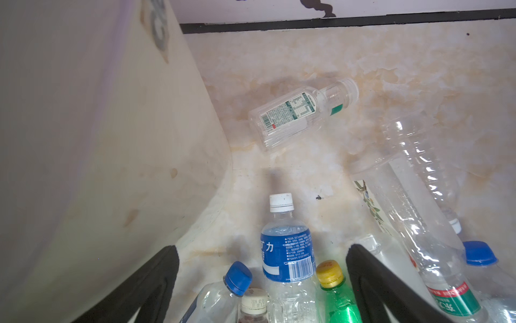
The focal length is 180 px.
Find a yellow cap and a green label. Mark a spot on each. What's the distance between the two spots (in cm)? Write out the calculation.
Yellow cap: at (328, 270), depth ≈ 21.5 cm
Green label: at (455, 301), depth ≈ 19.9 cm
Offset across the image ≈ 13.6 cm
Depth offset = 21.5 − 19.9 = 1.6 cm
Total distance = √(offset across the image² + depth offset²) = √(13.6² + 1.6²) = 13.7 cm
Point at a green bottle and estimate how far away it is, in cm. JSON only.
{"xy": [341, 308], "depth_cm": 20.9}
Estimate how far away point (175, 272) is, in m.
0.098
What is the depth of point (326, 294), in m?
0.217
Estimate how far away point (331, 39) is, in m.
0.332
